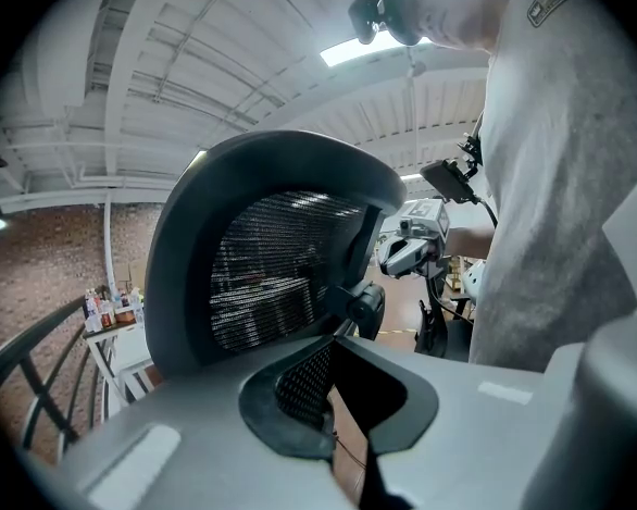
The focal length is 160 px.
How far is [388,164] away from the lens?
3.466 meters

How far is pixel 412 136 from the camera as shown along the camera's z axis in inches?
85.33

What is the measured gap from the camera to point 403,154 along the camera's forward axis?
2.967 m

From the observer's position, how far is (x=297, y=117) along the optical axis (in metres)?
1.575

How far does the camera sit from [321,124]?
2.061 metres

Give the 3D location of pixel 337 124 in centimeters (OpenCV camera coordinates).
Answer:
(25.6, -195.5, 207.7)

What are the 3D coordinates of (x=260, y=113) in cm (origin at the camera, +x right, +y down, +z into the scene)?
(-77.2, -182.0, 169.6)

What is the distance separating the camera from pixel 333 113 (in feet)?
6.017

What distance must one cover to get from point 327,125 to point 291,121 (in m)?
0.751

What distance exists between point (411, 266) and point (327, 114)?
8.205 feet

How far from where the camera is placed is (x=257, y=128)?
1.883 m

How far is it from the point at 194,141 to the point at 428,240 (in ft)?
10.201

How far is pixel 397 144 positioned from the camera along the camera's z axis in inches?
91.78

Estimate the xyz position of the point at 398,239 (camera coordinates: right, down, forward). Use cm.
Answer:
(16.7, -3.3, 32.0)

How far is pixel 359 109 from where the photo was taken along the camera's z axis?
68.70 inches

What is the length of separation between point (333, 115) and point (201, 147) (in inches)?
81.09
